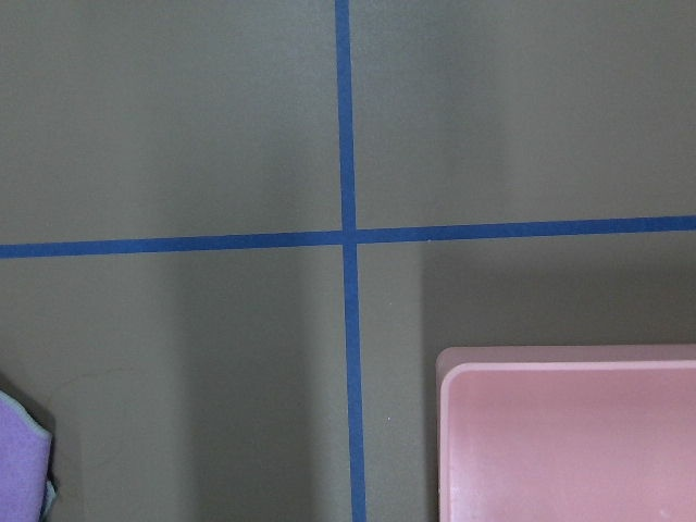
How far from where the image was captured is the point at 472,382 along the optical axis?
351 mm

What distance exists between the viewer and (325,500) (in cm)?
35.9

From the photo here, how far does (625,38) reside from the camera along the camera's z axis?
0.35 metres

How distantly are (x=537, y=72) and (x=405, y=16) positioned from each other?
102mm

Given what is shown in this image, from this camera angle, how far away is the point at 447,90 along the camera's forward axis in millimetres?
357

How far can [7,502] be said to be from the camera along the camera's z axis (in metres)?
0.36

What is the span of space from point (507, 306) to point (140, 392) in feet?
0.89

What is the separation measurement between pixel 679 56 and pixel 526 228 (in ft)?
0.52

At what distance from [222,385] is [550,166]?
0.921 feet

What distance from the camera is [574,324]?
1.150ft

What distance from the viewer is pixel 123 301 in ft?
1.21

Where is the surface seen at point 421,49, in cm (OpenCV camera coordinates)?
(5.1, -15.0, 35.8)

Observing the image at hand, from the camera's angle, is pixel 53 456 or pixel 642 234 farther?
pixel 53 456

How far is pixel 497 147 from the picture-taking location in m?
0.35

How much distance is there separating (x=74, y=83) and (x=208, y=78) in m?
0.10

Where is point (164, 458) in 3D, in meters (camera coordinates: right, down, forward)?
(-0.135, 0.145, 0.366)

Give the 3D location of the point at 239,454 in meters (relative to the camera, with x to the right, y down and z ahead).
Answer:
(-0.079, 0.141, 0.363)

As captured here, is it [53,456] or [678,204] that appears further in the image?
[53,456]

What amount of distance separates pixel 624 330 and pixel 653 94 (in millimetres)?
165

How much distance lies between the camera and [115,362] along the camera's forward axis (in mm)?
369
